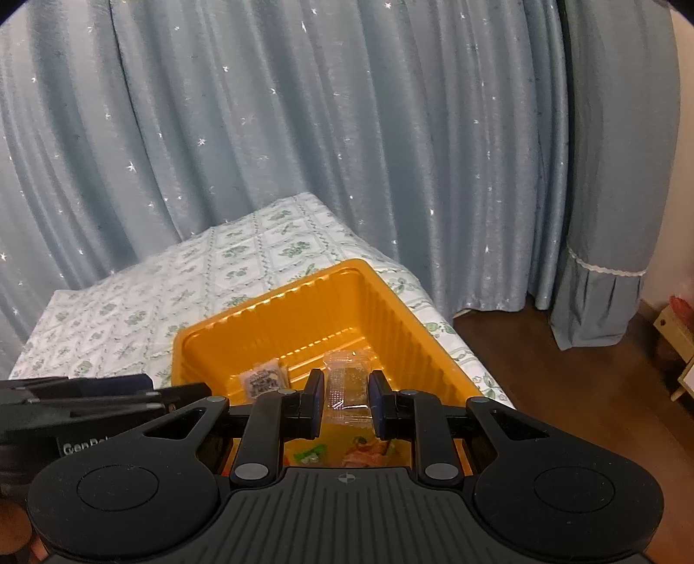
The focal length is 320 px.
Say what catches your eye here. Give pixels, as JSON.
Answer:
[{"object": "small clear plastic snack sachet", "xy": [347, 384]}]

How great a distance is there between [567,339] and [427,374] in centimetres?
119.6

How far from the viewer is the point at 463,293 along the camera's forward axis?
1.269 metres

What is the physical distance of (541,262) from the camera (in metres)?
1.132

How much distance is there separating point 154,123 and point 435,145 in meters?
0.722

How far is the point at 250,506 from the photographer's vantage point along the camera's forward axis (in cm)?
4.6

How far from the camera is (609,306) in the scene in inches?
36.07

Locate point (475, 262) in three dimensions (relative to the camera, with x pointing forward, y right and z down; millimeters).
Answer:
(1183, 504, -146)

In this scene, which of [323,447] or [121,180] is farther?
[121,180]

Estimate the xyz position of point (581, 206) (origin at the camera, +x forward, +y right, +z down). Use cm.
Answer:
(83.7, 78.3, -31.2)

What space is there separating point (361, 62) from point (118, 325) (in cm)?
79.9

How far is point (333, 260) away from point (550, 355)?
3.551ft

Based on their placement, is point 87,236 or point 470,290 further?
point 470,290

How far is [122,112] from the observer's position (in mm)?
499

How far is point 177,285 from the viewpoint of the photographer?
525mm

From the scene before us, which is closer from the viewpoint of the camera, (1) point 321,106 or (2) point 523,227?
(1) point 321,106

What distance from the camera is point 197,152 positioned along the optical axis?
2.192 feet

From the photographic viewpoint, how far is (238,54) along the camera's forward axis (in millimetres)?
530
